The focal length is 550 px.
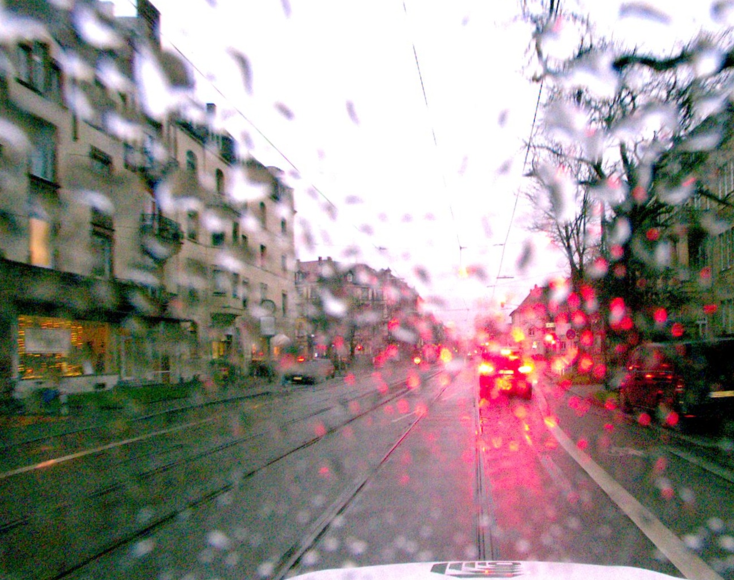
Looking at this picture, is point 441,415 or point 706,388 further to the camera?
point 441,415

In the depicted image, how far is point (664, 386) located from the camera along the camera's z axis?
1014cm

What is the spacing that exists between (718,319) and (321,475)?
105ft

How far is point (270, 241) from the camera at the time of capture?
49906 millimetres

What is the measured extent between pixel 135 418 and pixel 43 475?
8860 mm

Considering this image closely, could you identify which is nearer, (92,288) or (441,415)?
(441,415)

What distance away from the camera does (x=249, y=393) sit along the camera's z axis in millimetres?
26175

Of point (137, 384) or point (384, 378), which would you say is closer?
point (137, 384)

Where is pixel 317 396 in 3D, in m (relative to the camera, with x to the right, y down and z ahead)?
(-1.85, 4.23, 22.45)

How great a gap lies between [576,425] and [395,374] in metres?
49.9

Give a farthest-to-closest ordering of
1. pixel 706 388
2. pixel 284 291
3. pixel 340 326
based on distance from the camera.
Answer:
pixel 340 326, pixel 284 291, pixel 706 388

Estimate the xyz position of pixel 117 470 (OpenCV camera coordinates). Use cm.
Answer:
(-342, 256, 835)

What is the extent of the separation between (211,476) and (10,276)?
1913 cm

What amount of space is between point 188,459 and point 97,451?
8.21 ft

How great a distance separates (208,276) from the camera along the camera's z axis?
125 ft

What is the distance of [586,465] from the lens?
22.5 feet

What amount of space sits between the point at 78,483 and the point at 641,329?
26.6 metres

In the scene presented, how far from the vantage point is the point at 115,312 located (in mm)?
27193

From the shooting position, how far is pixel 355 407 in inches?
665

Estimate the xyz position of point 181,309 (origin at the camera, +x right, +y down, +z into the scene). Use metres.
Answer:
(-10.38, 1.30, 34.74)

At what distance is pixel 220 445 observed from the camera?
10487 mm

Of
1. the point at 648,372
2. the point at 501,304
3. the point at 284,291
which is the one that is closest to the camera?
the point at 648,372

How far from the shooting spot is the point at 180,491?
6.73 metres
